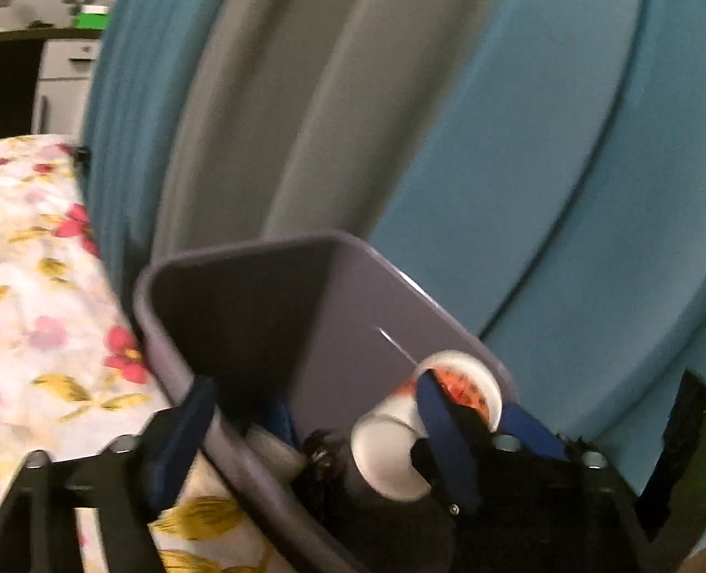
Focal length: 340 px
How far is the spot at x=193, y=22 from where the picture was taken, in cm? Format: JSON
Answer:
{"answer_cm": 28.0}
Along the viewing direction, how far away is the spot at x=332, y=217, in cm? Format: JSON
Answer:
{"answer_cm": 32.0}
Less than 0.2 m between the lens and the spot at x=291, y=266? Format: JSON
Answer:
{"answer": false}
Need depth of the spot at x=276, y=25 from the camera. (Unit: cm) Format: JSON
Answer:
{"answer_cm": 24.7}
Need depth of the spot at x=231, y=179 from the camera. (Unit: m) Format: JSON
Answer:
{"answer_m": 0.336}
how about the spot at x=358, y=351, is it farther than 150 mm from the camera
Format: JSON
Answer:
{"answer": true}
